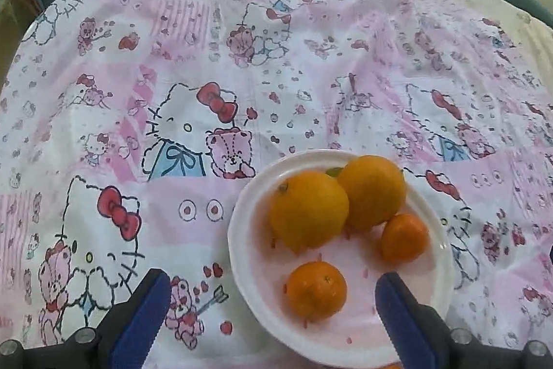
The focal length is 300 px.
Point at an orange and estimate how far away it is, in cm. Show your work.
Position in the image: (314, 287)
Edge pixels: (287, 303), (344, 278)
Apparent size = √((344 − 287)² + (303 − 278)²) = 62 px
True size ≈ 4.4 cm
Depth = focal length × true size / apparent size = 300 × 4.4 / 62 = 21.3 cm
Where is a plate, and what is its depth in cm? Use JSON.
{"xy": [352, 340], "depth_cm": 20.0}
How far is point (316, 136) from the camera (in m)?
0.29
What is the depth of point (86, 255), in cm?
18.5
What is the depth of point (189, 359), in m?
0.18
